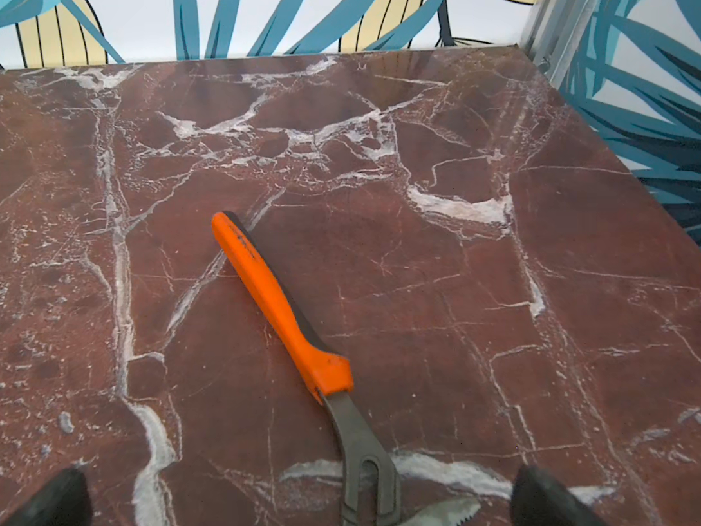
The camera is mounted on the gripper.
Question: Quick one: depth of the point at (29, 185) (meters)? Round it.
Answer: 0.25

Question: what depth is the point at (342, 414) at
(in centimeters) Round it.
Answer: 18

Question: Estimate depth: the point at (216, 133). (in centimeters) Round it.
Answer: 30

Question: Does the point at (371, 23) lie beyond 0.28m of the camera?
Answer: yes

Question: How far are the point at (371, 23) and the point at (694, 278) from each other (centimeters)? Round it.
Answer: 32

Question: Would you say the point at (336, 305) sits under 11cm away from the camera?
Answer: no

